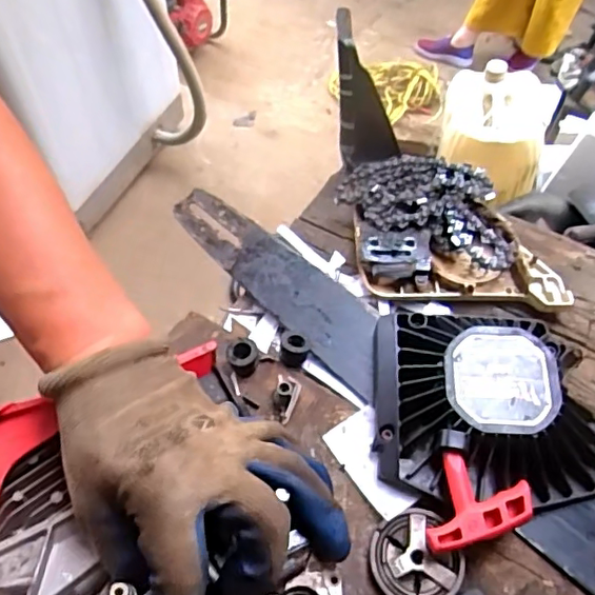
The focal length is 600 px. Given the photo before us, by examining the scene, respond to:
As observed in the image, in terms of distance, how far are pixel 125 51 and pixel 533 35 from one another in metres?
1.451

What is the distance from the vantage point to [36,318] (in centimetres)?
30.0

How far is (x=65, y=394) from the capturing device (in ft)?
0.958

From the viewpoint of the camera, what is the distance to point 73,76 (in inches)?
59.56

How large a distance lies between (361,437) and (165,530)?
0.230 m

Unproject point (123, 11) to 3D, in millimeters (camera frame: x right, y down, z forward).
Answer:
(-402, -664, 1410)

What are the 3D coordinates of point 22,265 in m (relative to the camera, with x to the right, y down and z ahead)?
(-0.134, -0.015, 0.297)

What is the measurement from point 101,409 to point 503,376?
279 millimetres

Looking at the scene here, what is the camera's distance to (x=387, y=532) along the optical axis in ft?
1.366

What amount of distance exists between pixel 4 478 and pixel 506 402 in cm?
31.8

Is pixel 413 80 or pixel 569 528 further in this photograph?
pixel 413 80

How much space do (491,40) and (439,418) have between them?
2150mm

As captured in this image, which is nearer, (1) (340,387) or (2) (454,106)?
(1) (340,387)

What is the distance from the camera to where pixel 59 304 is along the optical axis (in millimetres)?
302

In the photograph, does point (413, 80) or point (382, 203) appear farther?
point (413, 80)

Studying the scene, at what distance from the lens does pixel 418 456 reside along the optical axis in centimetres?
43.4

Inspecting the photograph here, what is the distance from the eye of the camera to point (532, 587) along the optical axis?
0.404 metres

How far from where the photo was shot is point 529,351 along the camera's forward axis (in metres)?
0.432

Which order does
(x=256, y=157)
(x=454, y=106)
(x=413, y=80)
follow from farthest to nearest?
(x=413, y=80)
(x=256, y=157)
(x=454, y=106)

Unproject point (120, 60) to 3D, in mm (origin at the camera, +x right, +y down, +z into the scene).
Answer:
(-435, -584, 1498)

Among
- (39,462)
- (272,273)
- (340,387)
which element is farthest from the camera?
(272,273)

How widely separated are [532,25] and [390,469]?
211.6 cm

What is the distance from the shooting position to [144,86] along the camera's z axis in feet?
5.030
